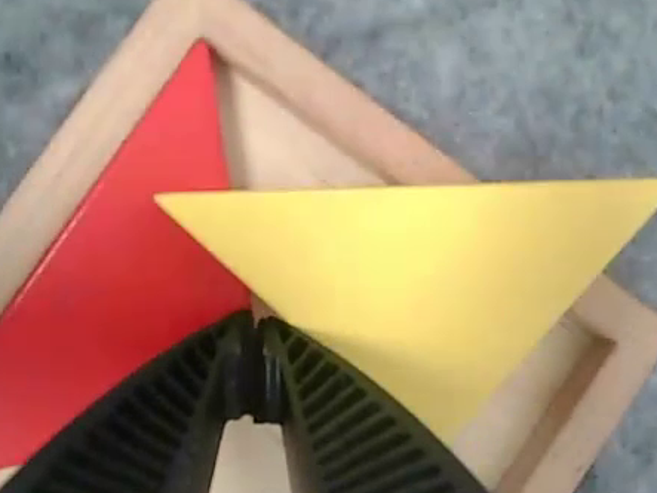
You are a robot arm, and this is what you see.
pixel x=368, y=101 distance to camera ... 12.9cm
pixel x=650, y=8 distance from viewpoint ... 15.0cm
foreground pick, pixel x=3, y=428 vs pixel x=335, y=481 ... pixel x=335, y=481
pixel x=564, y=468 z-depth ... 14.4cm
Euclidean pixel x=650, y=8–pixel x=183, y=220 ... 11.1cm
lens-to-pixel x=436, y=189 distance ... 12.1cm
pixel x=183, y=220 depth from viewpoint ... 12.2cm
